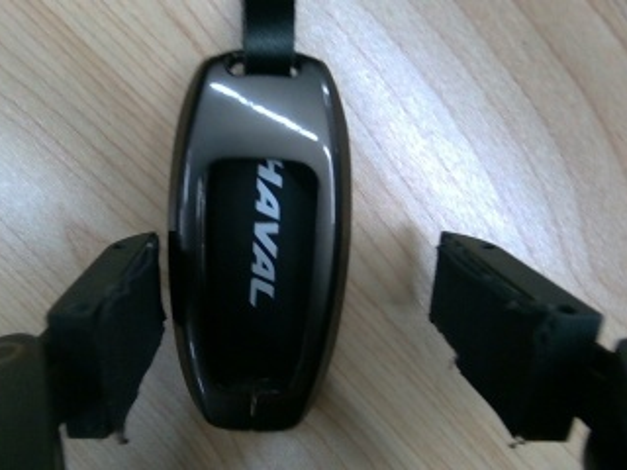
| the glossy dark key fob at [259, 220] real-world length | 8 cm |
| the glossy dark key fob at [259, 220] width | 4 cm |
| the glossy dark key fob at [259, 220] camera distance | 10 cm |
